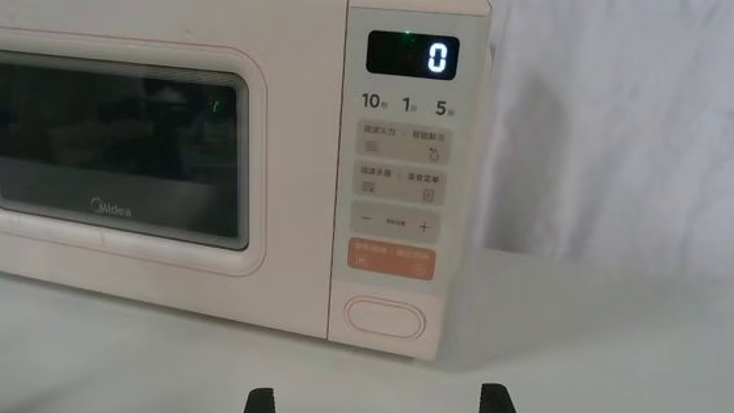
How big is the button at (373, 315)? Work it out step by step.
True size ≈ 5.7 cm
Edges: (344, 310), (424, 324)
Apparent size = √((424 - 344)² + (324 - 310)²) = 81 px
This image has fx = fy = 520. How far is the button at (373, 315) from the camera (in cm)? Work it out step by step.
Distance = focal length · true size / apparent size = 520 · 5.7 / 81 = 36.6 cm
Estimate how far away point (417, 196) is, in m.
0.328
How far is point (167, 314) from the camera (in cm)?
42.2
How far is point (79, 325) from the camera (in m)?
0.399
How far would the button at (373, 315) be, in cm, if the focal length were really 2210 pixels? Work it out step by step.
Distance = focal length · true size / apparent size = 2210 · 5.7 / 81 = 155.5 cm
